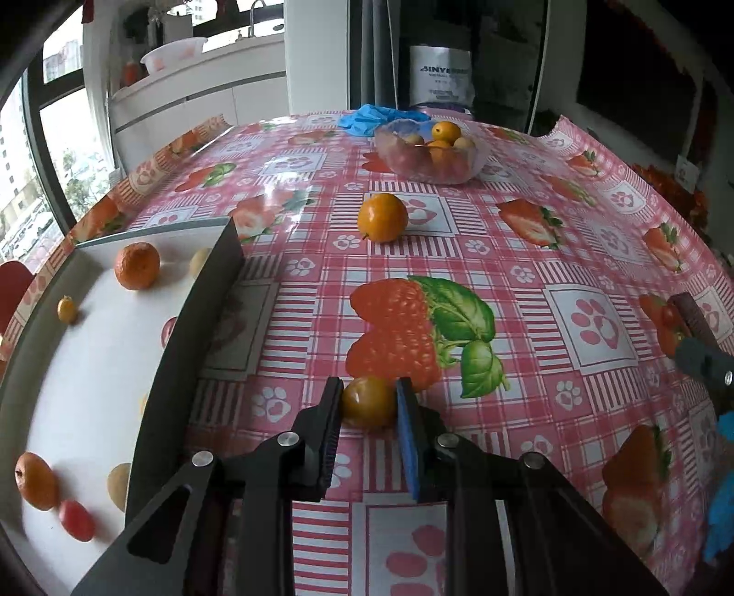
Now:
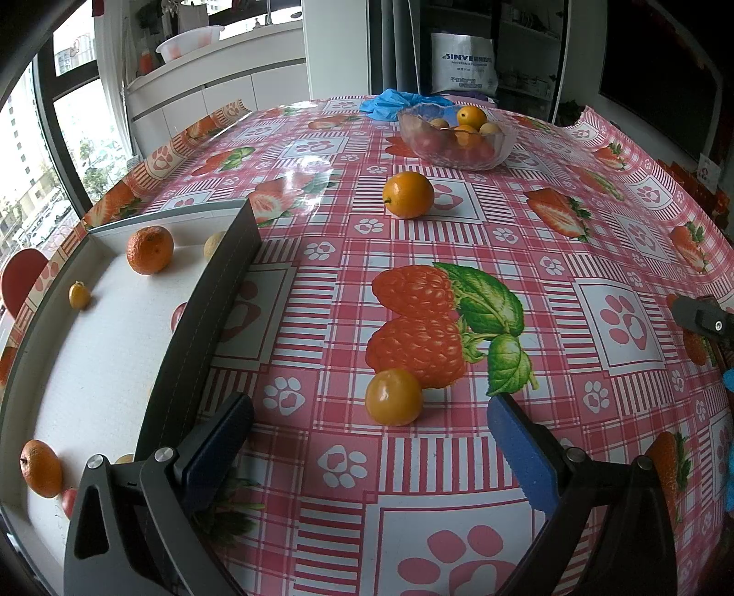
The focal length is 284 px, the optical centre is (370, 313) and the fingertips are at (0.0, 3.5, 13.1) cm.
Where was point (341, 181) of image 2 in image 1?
[320, 198]
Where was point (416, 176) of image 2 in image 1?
[390, 197]
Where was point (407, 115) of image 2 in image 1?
[382, 132]
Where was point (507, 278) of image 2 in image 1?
[479, 288]
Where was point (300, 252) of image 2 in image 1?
[282, 268]
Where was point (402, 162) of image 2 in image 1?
[378, 178]
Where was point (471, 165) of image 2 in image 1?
[445, 179]
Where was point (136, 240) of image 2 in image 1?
[124, 256]
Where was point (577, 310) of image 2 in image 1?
[548, 314]
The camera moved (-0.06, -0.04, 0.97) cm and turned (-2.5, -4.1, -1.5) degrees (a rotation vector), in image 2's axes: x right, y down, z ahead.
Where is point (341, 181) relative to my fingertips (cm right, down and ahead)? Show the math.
Same point in image 1: (320, 198)
Lens distortion: small
Without the rotation = (320, 198) rotated by (2.5, 4.1, 1.5) degrees = (343, 183)
Disparity in x = 343 - 341 = 2 px, too small to triangulate
Depth ~ 22.9 cm
Right of the camera ~ -2.5 cm
Down from the camera ~ -11.6 cm
From the fingertips = (right, down, depth) - fingertips = (-2.5, -11.6, 22.9) - (0.0, 3.5, 13.1) = (-2.5, -15.1, 9.8) cm
If I closed now, would that point be between the fingertips? no
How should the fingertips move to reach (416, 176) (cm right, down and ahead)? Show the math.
Same point in image 1: (390, 197)
Lens distortion: small
Without the rotation = (390, 197) rotated by (2.5, 4.1, 1.5) degrees = (414, 182)
Disparity in y = 182 - 176 = 6 px, too small to triangulate
Depth ~ 17.2 cm
Right of the camera ~ 3.1 cm
Down from the camera ~ -9.2 cm
From the fingertips = (right, down, depth) - fingertips = (3.1, -9.2, 17.2) - (0.0, 3.5, 13.1) = (3.1, -12.7, 4.1) cm
If I closed now, would that point be between the fingertips? no
